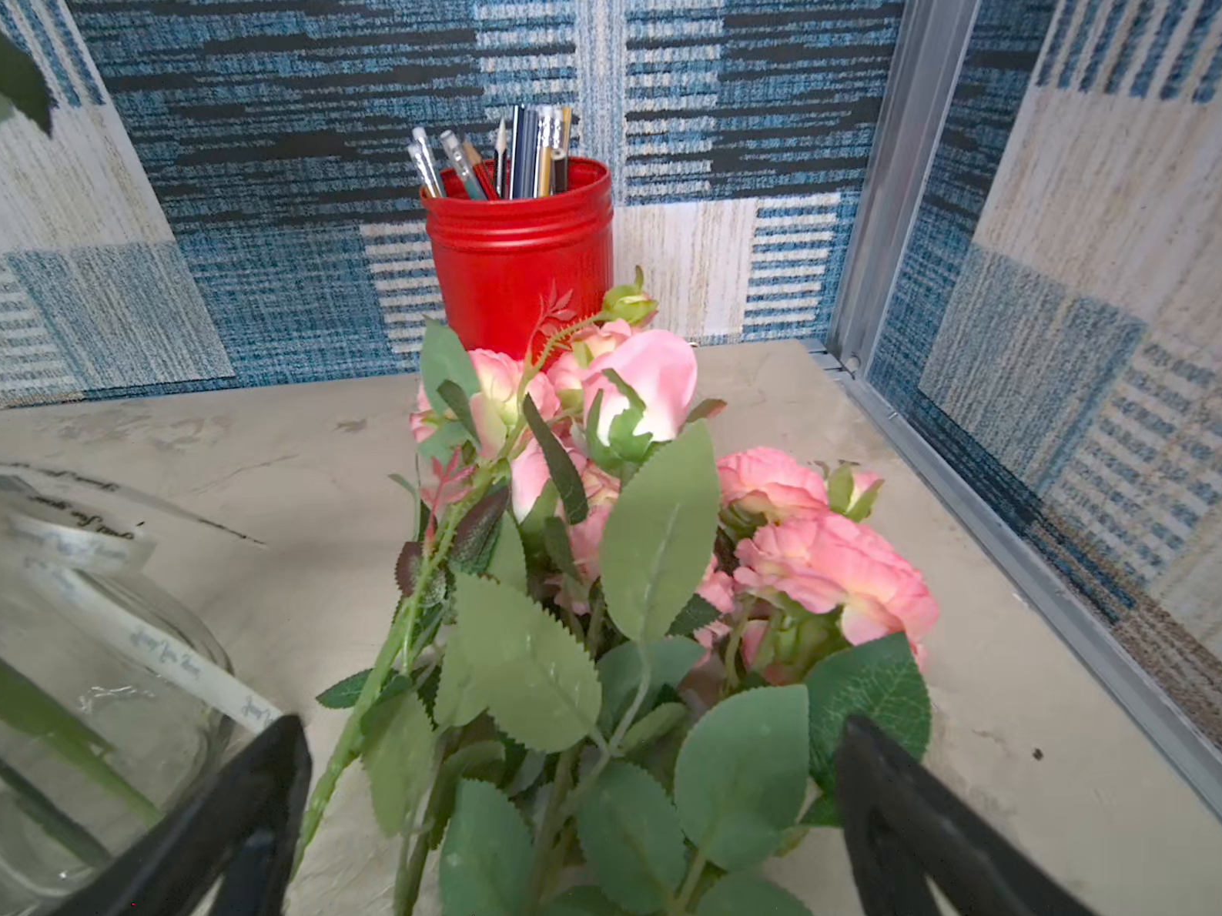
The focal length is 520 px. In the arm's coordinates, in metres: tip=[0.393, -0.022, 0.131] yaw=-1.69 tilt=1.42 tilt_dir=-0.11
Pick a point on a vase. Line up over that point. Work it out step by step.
Vase: at (19, 679)
Going straight down, the gripper lands at: (605, 912)
Error right in the picture ≈ -0.175 m
Error up in the picture ≈ 0.040 m
Picture right, in the arm's axes = (cos(yaw), sin(yaw)) = (cos(-1.69), sin(-1.69)) = (-0.119, -0.993)
Picture up, in the arm's axes = (-sin(yaw), cos(yaw)) = (0.993, -0.119)
Move = error right × picture right + error up × picture up = -0.175 × (-0.119, -0.993) + 0.040 × (0.993, -0.119) = (0.061, 0.169) m
Goal = tip + move = (0.393, -0.022) + (0.061, 0.169) = (0.454, 0.147) m
Length of the move = √(0.061² + 0.169²) = 0.180 m
Lined up already (within 0.02 m)? 0.180 ≥ 0.02, so no
